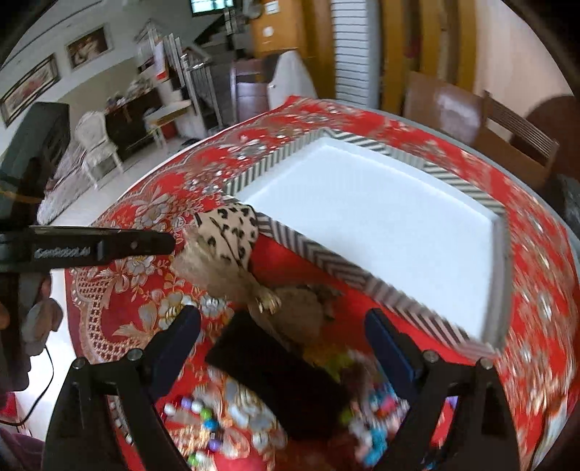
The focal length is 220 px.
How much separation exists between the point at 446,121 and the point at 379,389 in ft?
3.350

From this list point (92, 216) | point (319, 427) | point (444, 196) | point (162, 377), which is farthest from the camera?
point (92, 216)

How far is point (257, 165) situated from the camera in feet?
0.901

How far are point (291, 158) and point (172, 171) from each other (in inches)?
9.28

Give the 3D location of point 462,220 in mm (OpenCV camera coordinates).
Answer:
(249, -38, 225)

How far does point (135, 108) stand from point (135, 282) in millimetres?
3469

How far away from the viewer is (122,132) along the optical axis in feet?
7.467

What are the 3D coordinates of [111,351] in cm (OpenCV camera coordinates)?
(-18.1, 11.2, 16.8)

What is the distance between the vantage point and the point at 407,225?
0.230 metres

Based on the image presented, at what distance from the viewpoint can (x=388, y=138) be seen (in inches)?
15.04

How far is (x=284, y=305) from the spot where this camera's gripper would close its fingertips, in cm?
2.5

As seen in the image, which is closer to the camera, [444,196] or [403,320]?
[403,320]

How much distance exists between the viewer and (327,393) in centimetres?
11.8

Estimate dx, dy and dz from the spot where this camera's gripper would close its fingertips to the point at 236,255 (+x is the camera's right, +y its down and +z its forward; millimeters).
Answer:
(-30, -31, 18)

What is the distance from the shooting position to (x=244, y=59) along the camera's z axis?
0.835 m

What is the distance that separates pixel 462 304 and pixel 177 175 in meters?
0.464

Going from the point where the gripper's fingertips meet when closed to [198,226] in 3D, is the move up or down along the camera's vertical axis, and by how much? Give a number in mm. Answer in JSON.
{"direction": "up", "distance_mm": 50}

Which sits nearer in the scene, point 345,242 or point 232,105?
point 345,242

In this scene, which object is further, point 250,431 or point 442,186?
point 442,186

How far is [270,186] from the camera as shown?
0.299m

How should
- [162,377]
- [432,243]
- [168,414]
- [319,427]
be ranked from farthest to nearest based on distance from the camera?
[432,243] → [168,414] → [319,427] → [162,377]

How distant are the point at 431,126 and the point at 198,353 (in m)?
1.097

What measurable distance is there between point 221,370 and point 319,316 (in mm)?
84

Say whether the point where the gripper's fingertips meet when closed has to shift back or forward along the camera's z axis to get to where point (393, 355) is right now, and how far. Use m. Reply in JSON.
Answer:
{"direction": "back", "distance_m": 0.055}

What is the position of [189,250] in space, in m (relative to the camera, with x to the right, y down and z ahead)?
(-0.056, 0.002, 0.130)

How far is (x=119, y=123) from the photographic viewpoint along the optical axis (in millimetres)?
2163

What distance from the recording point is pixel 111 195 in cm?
193.6
